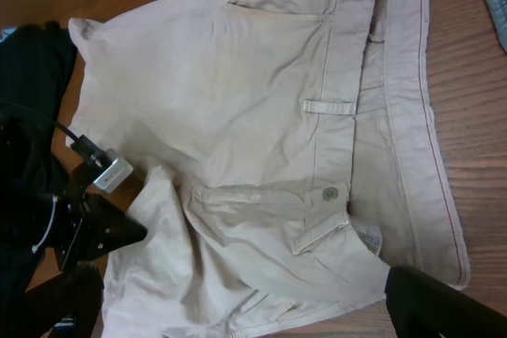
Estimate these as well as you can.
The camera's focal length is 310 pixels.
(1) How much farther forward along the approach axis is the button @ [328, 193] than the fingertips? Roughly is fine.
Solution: Roughly 22 centimeters.
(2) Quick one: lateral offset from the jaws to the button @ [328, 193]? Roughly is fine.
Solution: About 9 centimeters to the right.
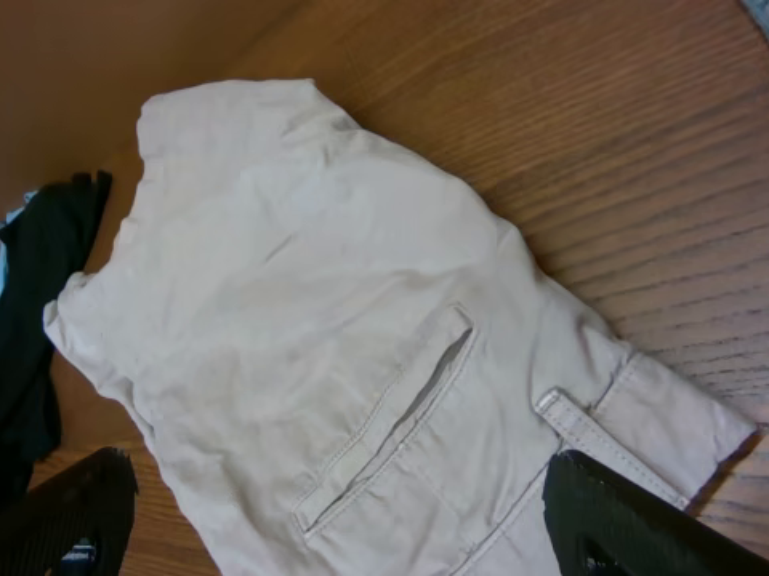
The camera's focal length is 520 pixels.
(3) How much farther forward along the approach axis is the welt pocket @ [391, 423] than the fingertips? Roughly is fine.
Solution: Roughly 13 centimeters.
